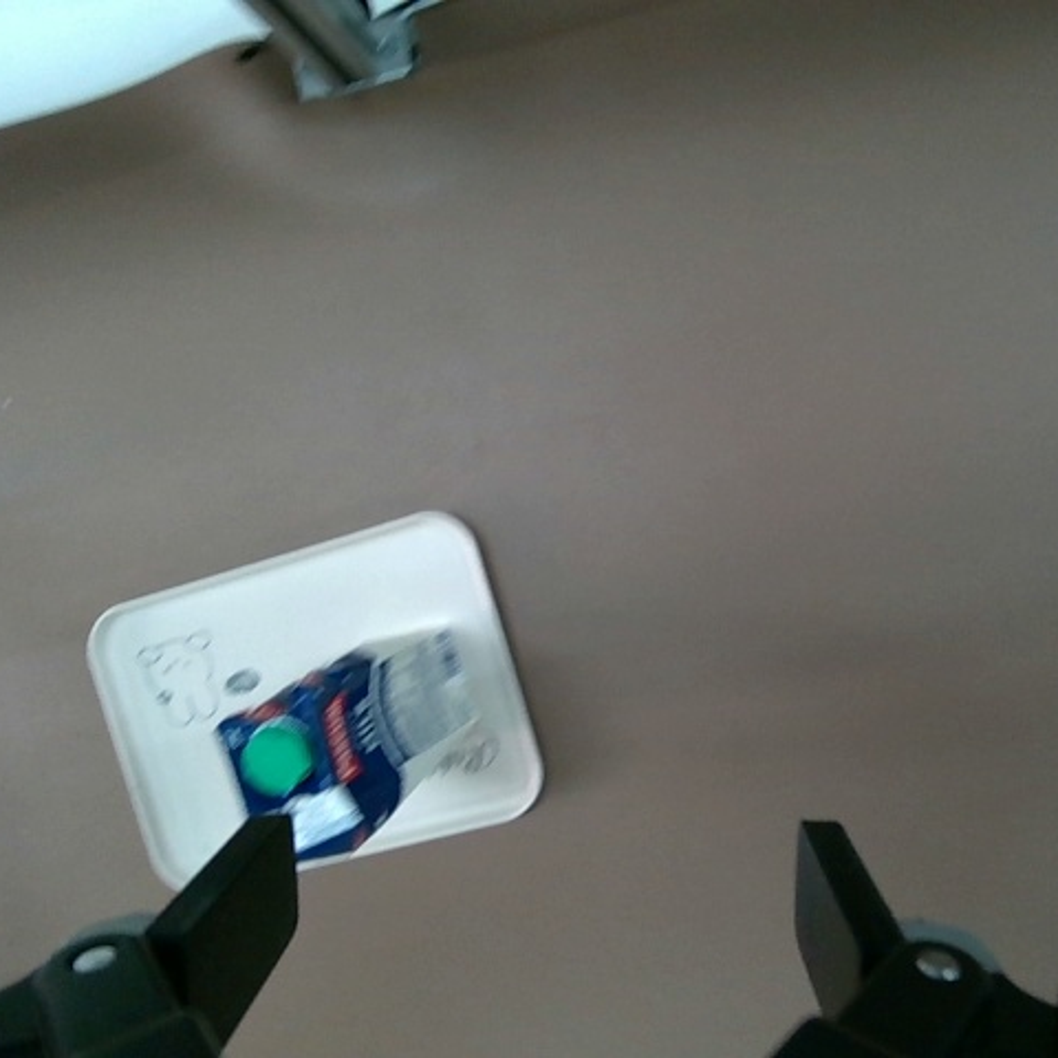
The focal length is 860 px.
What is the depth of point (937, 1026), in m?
0.094
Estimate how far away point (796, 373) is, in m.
0.554
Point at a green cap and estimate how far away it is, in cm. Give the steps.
Position in the image: (276, 761)
Edges: (276, 721), (276, 796)
Apparent size = 796 − 721 = 75 px
Physical size ≈ 3.8 cm
Distance from the camera = focal length × physical size / apparent size = 860 × 3.8 / 75 = 43.6 cm
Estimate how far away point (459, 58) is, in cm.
57.3
